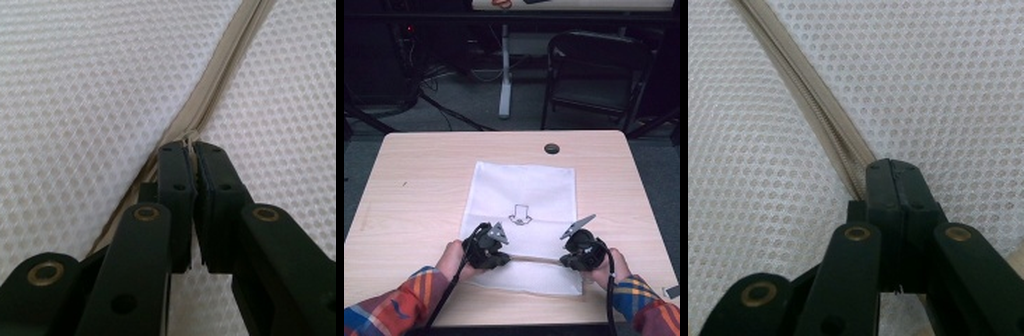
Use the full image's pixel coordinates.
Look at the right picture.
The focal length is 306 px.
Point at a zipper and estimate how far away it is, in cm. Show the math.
Location: (799, 77)
Endpoints: (797, 100), (824, 83)
Size in pixels = √((824 − 797)² + (100 − 83)²) = 32 px
Real size ≈ 1.3 cm
Depth = focal length × real size / size in pixels = 306 × 1.3 / 32 = 12.4 cm
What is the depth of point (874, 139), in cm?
11.0
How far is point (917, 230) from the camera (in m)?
0.074
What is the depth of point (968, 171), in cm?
11.1
